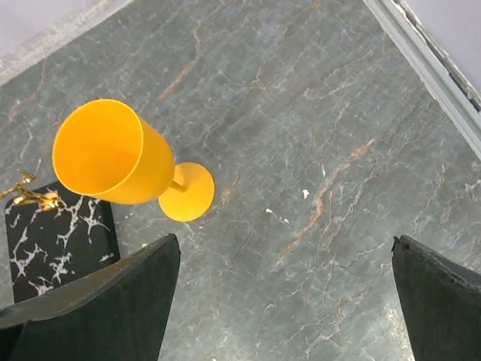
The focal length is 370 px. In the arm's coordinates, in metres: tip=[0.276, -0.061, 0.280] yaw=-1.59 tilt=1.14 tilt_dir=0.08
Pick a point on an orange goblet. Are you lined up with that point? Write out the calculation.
Orange goblet: pixel (108, 153)
Where the gripper would land, going straight down: (335, 279)
Gap right in the picture ~ -0.205 m
Gap up in the picture ~ 0.115 m
Picture right, in the arm's axes = (cos(yaw), sin(yaw)) = (cos(-1.59), sin(-1.59)) = (-0.019, -1.000)
Picture up, in the arm's axes = (-sin(yaw), cos(yaw)) = (1.000, -0.019)
Move = gap right * picture right + gap up * picture up = -0.205 * (-0.019, -1.000) + 0.115 * (1.000, -0.019) = (0.119, 0.203) m
Goal = tip + move = (0.276, -0.061) + (0.119, 0.203) = (0.395, 0.142) m
Distance to move = sqrt(0.119**2 + 0.203**2) = 0.235 m
Lined up (within 0.02 m)? 0.235 >= 0.02, so no
